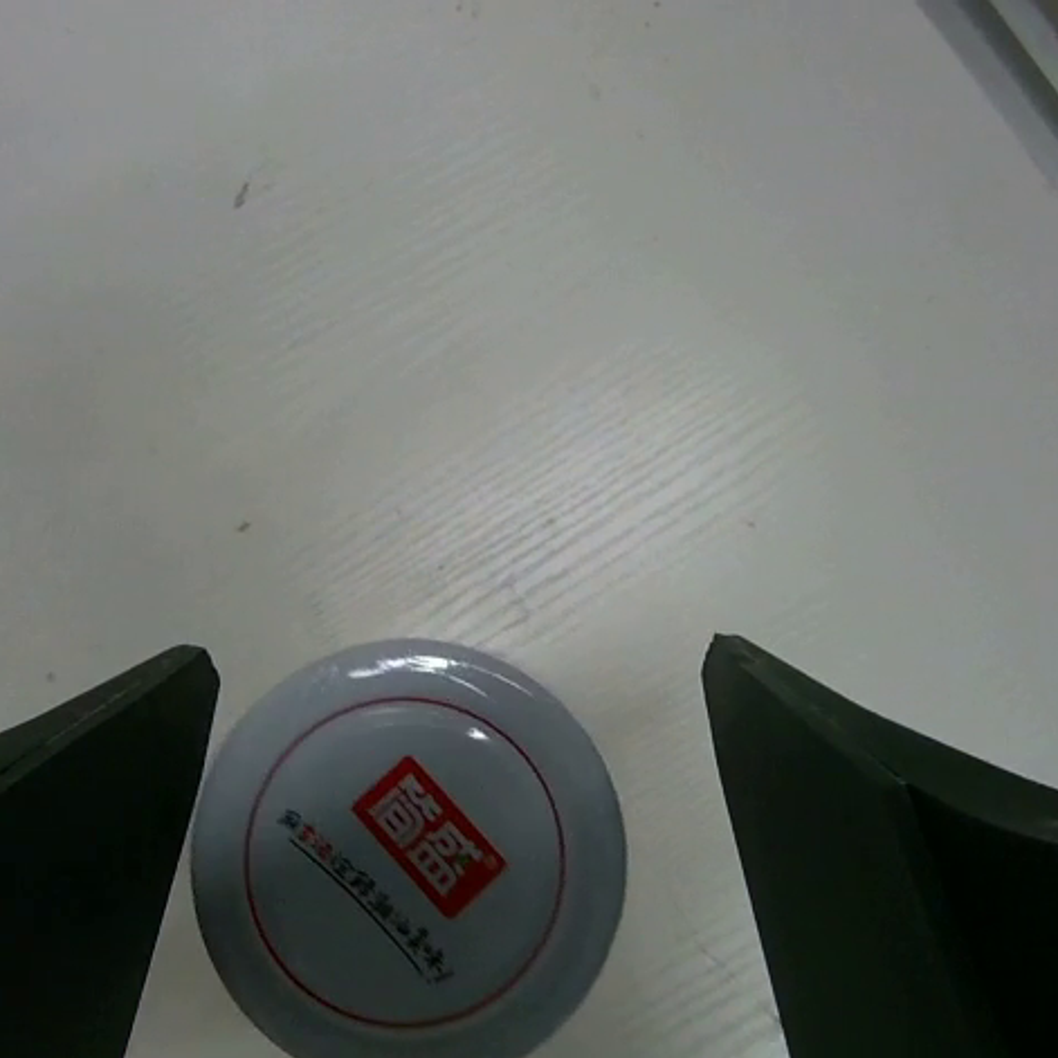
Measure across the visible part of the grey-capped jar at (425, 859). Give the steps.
Real size ≈ 6.0 cm
Edge pixels: (194, 859), (625, 859)
Size in pixels = 625 - 194 = 431 px
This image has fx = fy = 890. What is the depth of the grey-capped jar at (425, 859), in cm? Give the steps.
Distance = focal length * real size / size in pixels = 890 * 6.0 / 431 = 12.4 cm
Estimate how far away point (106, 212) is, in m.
0.237
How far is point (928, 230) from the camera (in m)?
0.234
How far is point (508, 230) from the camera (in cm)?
23.5
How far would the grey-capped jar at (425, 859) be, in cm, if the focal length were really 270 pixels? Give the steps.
Distance = focal length * real size / size in pixels = 270 * 6.0 / 431 = 3.8 cm
